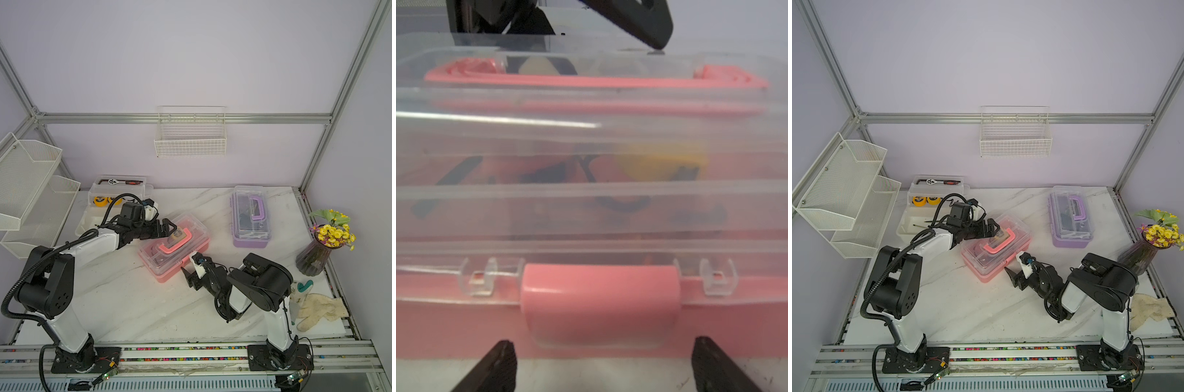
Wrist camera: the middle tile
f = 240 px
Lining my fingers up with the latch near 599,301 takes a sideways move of 2 mm left.
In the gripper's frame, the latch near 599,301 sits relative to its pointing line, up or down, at 29 mm up.
